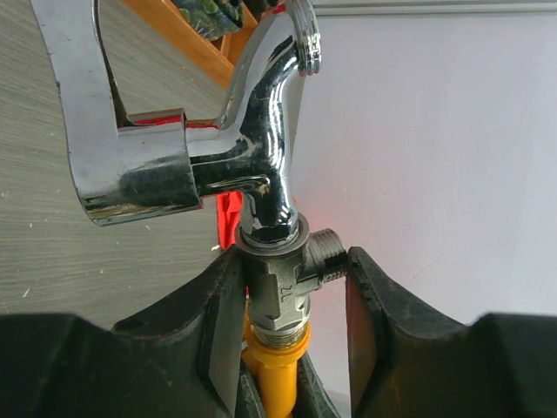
Question: What's the depth of the shiny silver metal faucet at 263,157 in this frame in inches?
Answer: 4.1 in

Question: Given point 338,83 and point 157,73, return the one closer to the camera.
Answer: point 157,73

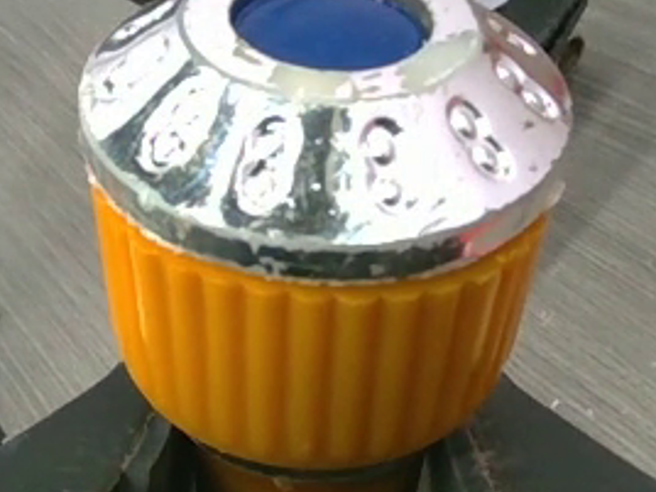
Question: What's the depth of point 228,483 in this frame in inches?
Answer: 3.9 in

Question: Given point 64,3 and point 277,476, return the one closer to the camera.
Answer: point 277,476

